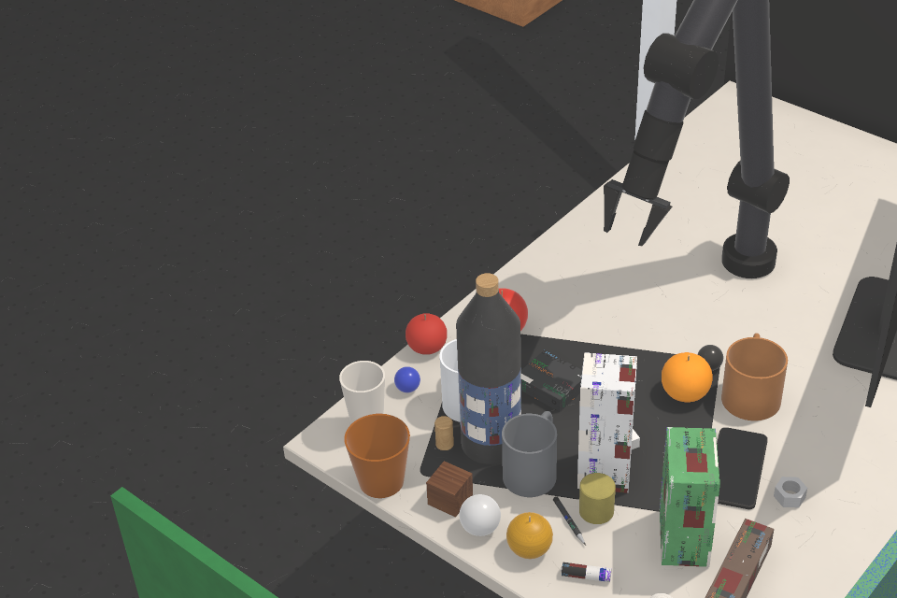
The direct distance between the spot at <615, 523> and the box at <551, 380> works out to 1 foot.
The direct distance between the battery at <586, 572> and the nut at <790, 486> works out to 1 foot.
The direct distance between the spot at <778, 154> and the cup at <363, 389> works out to 3 feet.
